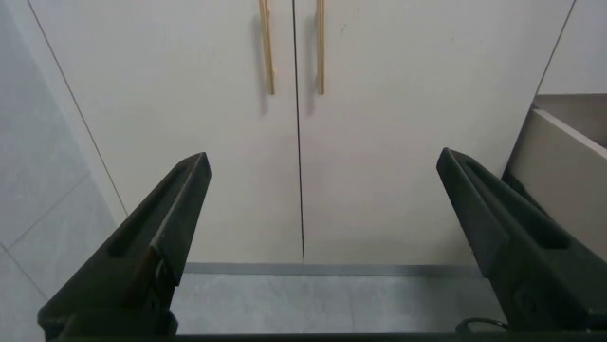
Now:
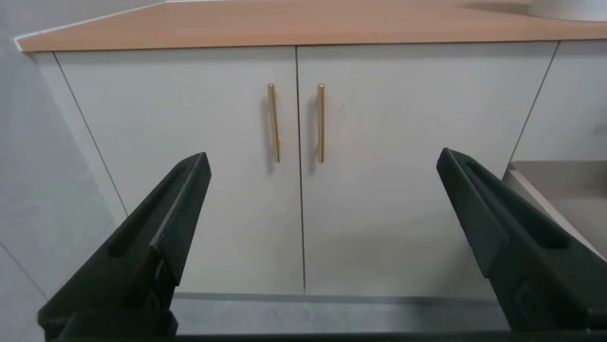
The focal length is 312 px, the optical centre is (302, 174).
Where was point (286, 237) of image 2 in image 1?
[283, 194]
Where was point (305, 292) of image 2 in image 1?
[304, 260]
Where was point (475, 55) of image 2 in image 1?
out of view
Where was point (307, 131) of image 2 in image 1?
[305, 58]
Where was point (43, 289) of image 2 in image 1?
[2, 237]
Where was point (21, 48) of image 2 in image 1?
out of view
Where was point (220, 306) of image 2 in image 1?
[212, 280]
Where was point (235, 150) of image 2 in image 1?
[224, 84]
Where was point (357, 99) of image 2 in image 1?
[361, 16]
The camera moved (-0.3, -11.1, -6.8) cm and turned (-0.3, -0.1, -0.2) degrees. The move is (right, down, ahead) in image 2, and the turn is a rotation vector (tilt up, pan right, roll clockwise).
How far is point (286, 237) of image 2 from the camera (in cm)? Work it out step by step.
Same point in image 1: (283, 194)
Lens distortion: small
Corrected for the turn = (283, 194) rotated by (0.3, 0.1, 0.2) degrees = (283, 192)
Shift in y = 192 - 237 = -45 px
Pixels from centre = 192 - 174 = 18 px
Depth = (focal length * move down - pixels from centre * move ahead) / shift = (312 * (-11.1) - 18 * (-6.8)) / (-45) = (-3463.2 - (-122.4)) / (-45) = -3340.8 / (-45) = 74.2 cm
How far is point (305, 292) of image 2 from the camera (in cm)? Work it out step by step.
Same point in image 1: (304, 260)
Lens distortion: small
Corrected for the turn = (304, 260) rotated by (0.3, 0.1, 0.2) degrees = (304, 258)
Shift in y = 258 - 292 = -34 px
Pixels from centre = 258 - 174 = 84 px
Depth = (focal length * move down - pixels from centre * move ahead) / shift = (312 * (-11.1) - 84 * (-6.8)) / (-34) = (-3463.2 - (-571.2)) / (-34) = -2892 / (-34) = 85.1 cm
